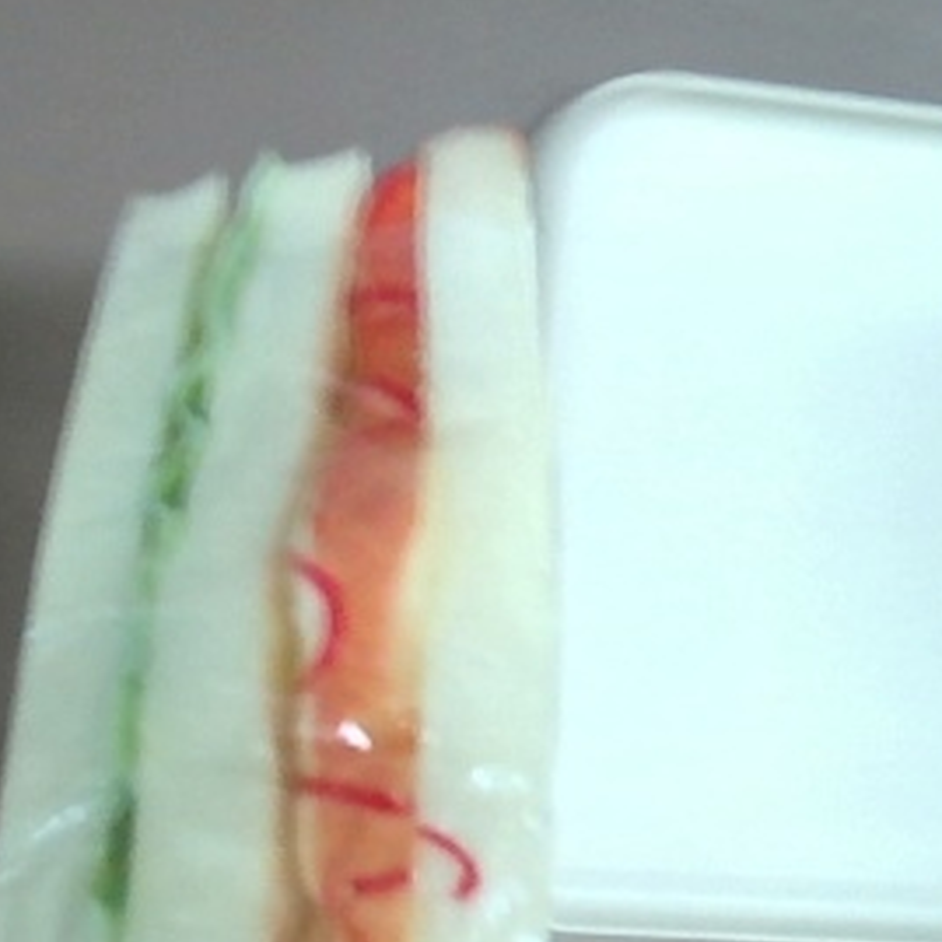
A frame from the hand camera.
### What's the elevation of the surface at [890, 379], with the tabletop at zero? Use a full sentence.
The surface at [890, 379] is 0.000 m above the tabletop.

